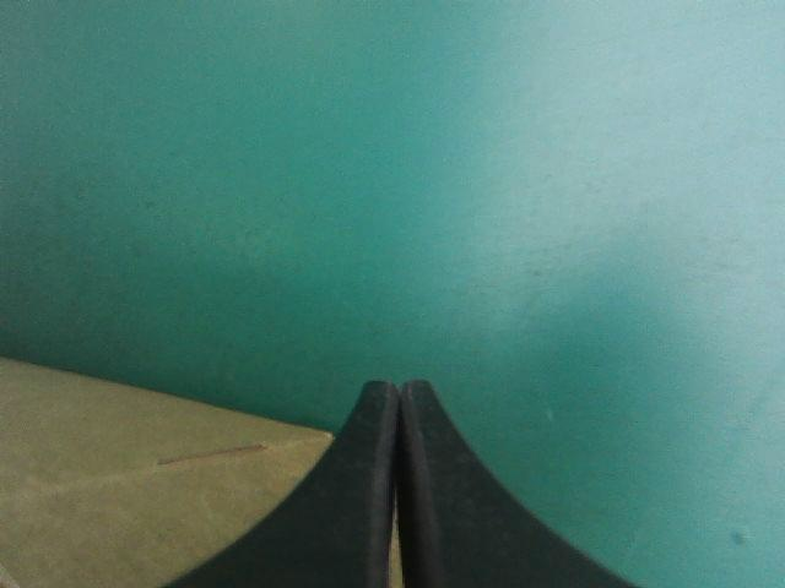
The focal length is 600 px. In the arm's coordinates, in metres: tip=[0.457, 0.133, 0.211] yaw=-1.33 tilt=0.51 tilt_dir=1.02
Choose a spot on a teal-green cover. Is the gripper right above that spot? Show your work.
Teal-green cover: pixel (274, 205)
Spot straight below the gripper: (513, 342)
Offset right in the picture ≈ -0.115 m
Offset up in the picture ≈ 0.058 m
Picture right, in the arm's axes = (cos(yaw), sin(yaw)) = (cos(-1.33), sin(-1.33)) = (0.238, -0.971)
Picture up, in the arm's axes = (-sin(yaw), cos(yaw)) = (0.971, 0.238)
Move = offset right × picture right + offset up × picture up = -0.115 × (0.238, -0.971) + 0.058 × (0.971, 0.238) = (0.029, 0.125) m
Goal = tip + move = (0.457, 0.133) + (0.029, 0.125) = (0.486, 0.258) m
Distance to move = √(0.029² + 0.125²) = 0.128 m
Lined up (within 0.02 m)? 0.128 ≥ 0.02, so no
